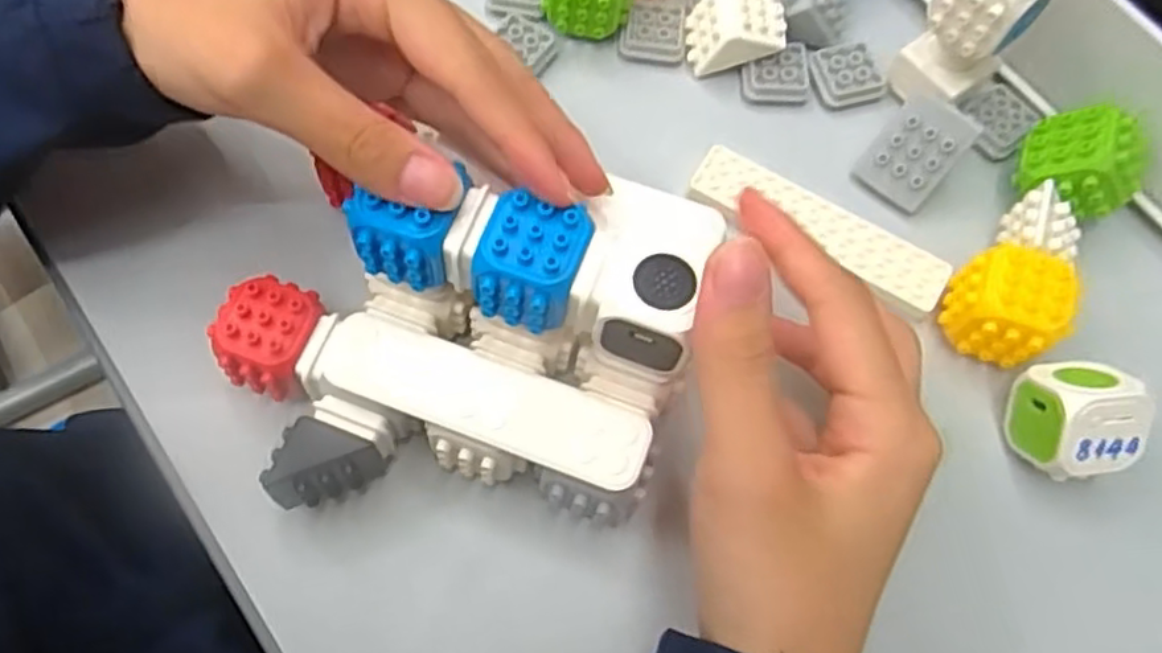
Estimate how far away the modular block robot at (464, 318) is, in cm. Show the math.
Edges: (209, 341), (688, 341)
Real size ≈ 15.3 cm
Size in pixels = 688 - 209 = 479 px
Focal length ≈ 820 px
Distance from the camera = focal length * real size / size in pixels = 820 * 15.3 / 479 = 26.2 cm
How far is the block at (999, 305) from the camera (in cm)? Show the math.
Edges: (939, 306), (1078, 306)
Real size ≈ 5.1 cm
Size in pixels = 1078 - 939 = 139 px
Distance from the camera = focal length * real size / size in pixels = 820 * 5.1 / 139 = 30.1 cm
